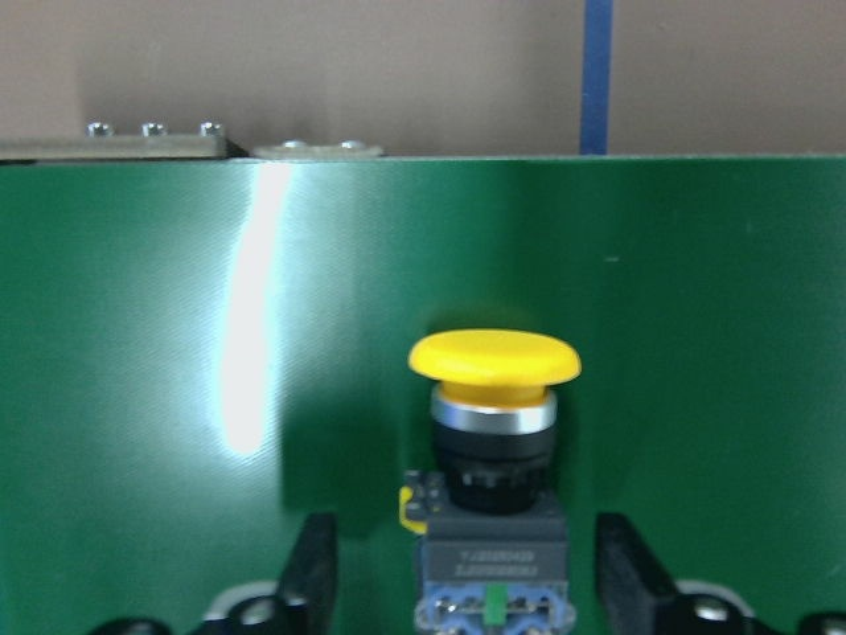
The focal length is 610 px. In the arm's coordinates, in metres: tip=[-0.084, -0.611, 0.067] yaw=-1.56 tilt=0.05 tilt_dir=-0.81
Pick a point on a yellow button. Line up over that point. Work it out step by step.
Yellow button: pixel (485, 367)
Going straight down, the gripper lands at: (474, 540)
Offset right in the image ~ 0.003 m
Offset up in the image ~ 0.047 m
Image right, in the arm's axes = (cos(yaw), sin(yaw)) = (cos(-1.56), sin(-1.56)) = (0.011, -1.000)
Image up, in the arm's axes = (-sin(yaw), cos(yaw)) = (1.000, 0.011)
Move = offset right * image right + offset up * image up = 0.003 * (0.011, -1.000) + 0.047 * (1.000, 0.011) = (0.047, -0.002) m
New position = tip + move = (-0.084, -0.611) + (0.047, -0.002) = (-0.037, -0.613) m
Distance to move = sqrt(0.047**2 + (-0.002)**2) = 0.047 m
Lined up already (within 0.02 m)? 0.047 >= 0.02, so no
